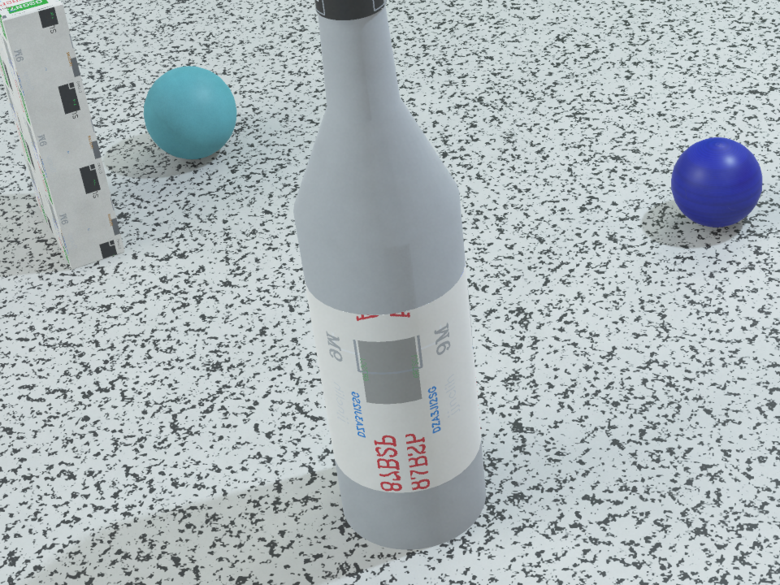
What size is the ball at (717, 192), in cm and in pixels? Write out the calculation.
Physical size ≈ 5.6 cm
Opposite edges: (717, 137), (717, 227)
Apparent size = 227 - 137 = 90 px
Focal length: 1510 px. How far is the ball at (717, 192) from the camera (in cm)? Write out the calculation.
Distance = focal length × physical size / apparent size = 1510 × 5.6 / 90 = 94.0 cm
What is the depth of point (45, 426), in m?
0.873
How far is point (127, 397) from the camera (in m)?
0.887
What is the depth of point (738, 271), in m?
0.925
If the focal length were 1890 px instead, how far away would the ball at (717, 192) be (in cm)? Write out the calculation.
Distance = focal length × physical size / apparent size = 1890 × 5.6 / 90 = 117.6 cm
